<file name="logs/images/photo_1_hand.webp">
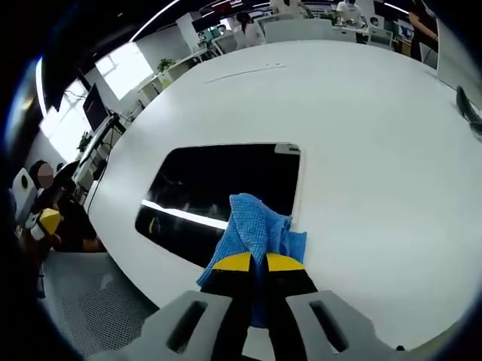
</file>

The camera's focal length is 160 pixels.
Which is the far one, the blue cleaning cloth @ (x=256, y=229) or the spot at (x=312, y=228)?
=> the spot at (x=312, y=228)
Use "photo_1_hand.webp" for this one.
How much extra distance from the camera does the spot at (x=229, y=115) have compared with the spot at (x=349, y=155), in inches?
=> 5 inches
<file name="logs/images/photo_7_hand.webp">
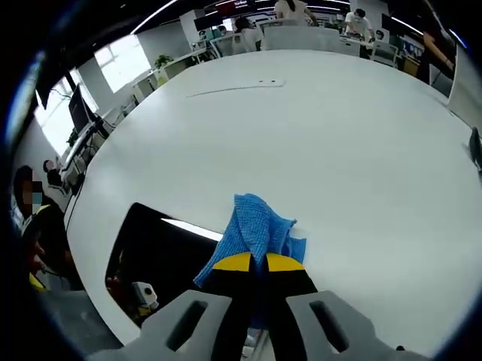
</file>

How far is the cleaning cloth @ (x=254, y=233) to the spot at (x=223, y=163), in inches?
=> 5 inches
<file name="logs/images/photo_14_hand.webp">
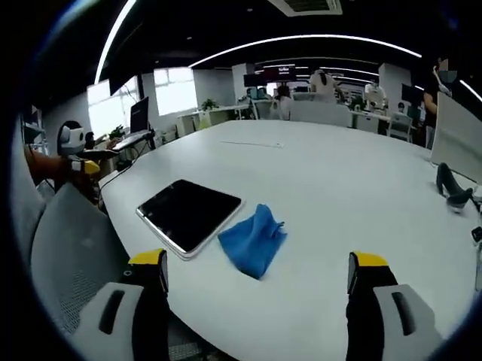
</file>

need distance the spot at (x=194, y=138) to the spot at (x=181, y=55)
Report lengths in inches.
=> 179 inches
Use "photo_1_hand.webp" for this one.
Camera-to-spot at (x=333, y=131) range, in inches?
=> 7 inches
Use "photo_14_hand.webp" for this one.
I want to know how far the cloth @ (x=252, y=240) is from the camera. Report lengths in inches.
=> 8 inches
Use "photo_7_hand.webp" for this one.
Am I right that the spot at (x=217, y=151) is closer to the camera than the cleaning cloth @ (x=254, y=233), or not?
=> no
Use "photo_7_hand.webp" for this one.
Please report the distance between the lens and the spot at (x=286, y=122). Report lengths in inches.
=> 9 inches
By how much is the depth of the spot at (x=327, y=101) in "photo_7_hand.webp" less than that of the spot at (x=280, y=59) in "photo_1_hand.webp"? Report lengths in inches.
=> 7 inches
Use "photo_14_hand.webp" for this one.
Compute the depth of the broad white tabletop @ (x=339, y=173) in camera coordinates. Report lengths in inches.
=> 15 inches
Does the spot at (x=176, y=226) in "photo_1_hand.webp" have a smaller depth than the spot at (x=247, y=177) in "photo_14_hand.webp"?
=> yes
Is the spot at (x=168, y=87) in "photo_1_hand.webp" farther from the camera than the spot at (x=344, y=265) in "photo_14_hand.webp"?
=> yes
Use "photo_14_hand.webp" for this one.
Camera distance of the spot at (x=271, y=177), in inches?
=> 16 inches
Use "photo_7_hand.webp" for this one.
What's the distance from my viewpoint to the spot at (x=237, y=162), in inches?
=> 8 inches
